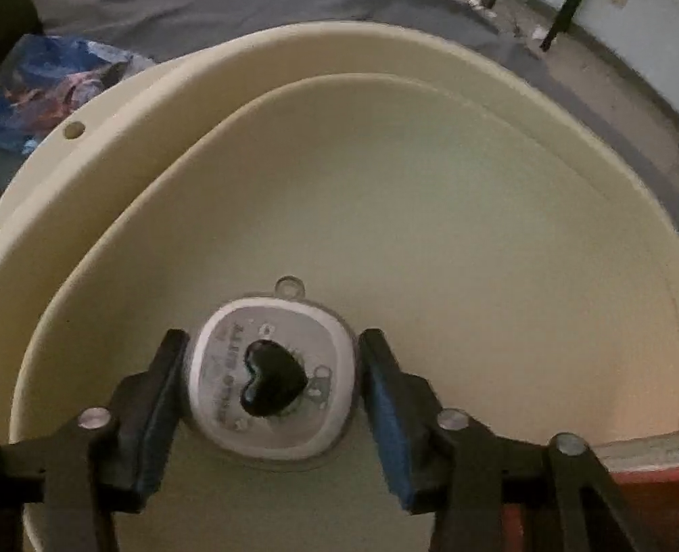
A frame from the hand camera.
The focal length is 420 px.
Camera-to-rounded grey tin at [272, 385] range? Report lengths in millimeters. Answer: 90 mm
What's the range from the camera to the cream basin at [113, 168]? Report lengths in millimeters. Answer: 102 mm
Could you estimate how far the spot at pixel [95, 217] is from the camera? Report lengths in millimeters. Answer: 101 mm
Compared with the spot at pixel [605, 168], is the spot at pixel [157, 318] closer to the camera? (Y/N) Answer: Y
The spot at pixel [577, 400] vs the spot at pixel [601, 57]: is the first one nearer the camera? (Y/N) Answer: Y
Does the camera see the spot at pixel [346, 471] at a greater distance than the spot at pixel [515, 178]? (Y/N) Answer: N
